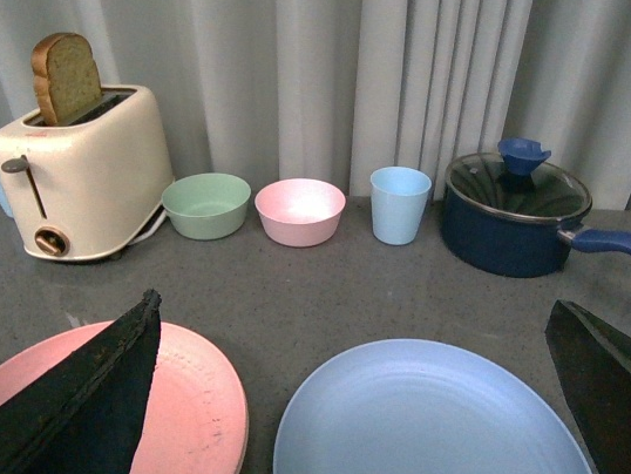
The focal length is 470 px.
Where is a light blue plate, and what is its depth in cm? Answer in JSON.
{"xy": [397, 411], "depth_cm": 38.5}
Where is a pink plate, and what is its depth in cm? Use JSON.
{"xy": [192, 442], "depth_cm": 35.4}
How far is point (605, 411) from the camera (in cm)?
8.3
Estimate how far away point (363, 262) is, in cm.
56.5
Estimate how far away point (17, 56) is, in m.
0.636
